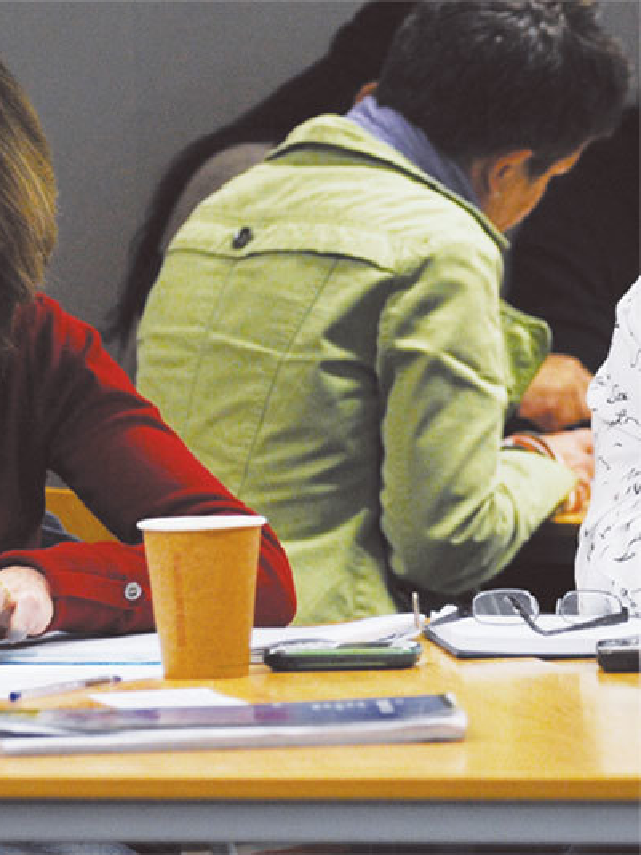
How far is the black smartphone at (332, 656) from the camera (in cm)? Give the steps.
Edge pixels: (262, 658), (421, 653)
Real span across the line of sight ≈ 10.9 cm
Span in pixels = √((421 − 262)² + (658 − 653)²) = 159 px
Focal length ≈ 7890 px
Distance from the camera = focal length × real span ÷ span in pixels = 7890 × 10.9 ÷ 159 = 540.9 cm
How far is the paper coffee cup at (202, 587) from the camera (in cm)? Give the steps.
Edge pixels: (201, 516), (201, 681)
Real span across the line of sight ≈ 11.2 cm
Span in pixels = 681 − 516 = 165 px
Distance from the camera = focal length × real span ÷ span in pixels = 7890 × 11.2 ÷ 165 = 535.6 cm
